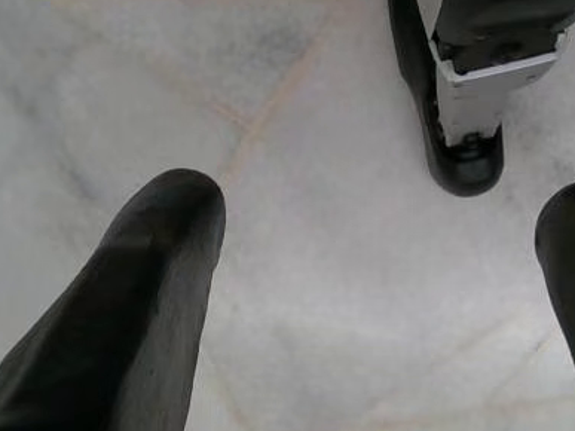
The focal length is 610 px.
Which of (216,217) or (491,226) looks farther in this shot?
(491,226)

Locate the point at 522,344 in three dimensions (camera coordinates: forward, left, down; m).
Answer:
(0.538, -0.212, 0.116)

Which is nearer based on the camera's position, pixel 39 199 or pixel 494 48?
pixel 494 48

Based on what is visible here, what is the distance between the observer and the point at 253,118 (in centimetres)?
50.6

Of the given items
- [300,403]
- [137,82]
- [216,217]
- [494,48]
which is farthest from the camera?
[300,403]

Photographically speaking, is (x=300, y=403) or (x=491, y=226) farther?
(x=300, y=403)

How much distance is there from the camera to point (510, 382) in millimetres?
549

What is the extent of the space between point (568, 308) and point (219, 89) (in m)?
0.440

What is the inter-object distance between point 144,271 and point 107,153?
0.482 meters

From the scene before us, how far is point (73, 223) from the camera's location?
0.555 meters

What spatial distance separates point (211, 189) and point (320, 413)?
516mm

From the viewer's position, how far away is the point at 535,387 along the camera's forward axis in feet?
1.795

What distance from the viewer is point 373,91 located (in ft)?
1.606

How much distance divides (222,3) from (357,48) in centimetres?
11.4

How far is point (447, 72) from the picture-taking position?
0.941 ft

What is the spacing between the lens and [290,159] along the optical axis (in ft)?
1.689

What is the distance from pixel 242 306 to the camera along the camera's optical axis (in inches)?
22.03

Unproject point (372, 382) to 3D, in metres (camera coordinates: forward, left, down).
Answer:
(0.565, -0.079, 0.154)

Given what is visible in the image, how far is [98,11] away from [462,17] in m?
0.357

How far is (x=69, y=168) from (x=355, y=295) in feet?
0.900

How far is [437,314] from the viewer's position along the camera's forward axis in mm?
541

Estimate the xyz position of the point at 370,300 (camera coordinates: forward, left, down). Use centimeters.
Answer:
(54.5, -7.5, 7.6)

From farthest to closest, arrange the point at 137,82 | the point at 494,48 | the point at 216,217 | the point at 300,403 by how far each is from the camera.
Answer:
the point at 300,403 > the point at 137,82 > the point at 494,48 > the point at 216,217
